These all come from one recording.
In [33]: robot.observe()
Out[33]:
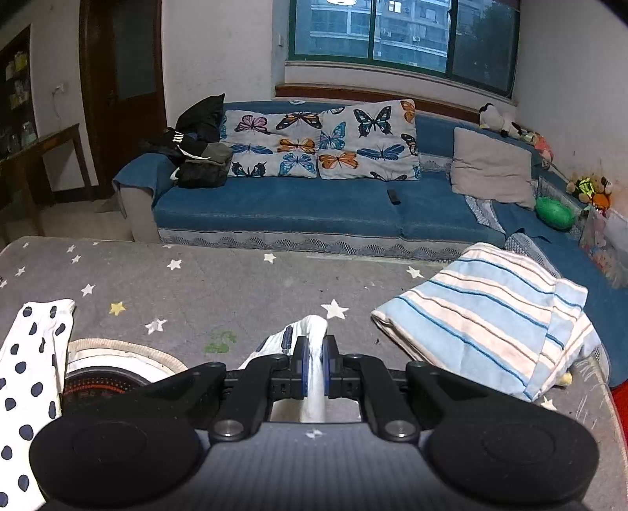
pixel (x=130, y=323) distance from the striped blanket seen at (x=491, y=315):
16.3 inches
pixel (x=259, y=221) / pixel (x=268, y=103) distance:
35.5 inches
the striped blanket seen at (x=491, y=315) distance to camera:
10.5 inches
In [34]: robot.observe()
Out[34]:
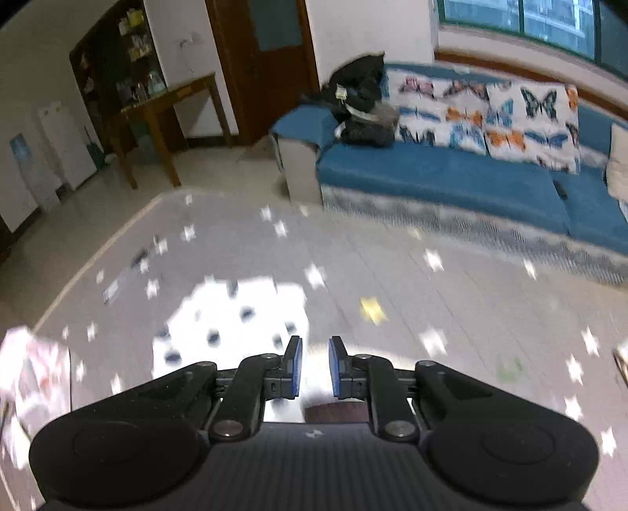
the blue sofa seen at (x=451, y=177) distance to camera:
41.8 inches
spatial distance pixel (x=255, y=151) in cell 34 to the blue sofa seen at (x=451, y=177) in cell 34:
71.6 inches
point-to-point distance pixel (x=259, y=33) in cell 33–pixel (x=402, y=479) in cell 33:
81.4 inches
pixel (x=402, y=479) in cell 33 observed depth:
1.6 inches
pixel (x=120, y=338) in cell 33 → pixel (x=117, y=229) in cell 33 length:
75.1 inches
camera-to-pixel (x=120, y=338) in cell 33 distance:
11.2 inches
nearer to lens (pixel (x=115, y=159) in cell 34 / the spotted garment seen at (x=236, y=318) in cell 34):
The spotted garment seen at (x=236, y=318) in cell 34
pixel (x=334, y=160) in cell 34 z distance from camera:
48.6 inches
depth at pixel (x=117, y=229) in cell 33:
68.4 inches
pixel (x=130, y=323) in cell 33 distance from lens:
12.0 inches
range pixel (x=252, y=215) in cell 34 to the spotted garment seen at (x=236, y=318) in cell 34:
8.3 inches
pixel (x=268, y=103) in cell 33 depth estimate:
61.7 inches
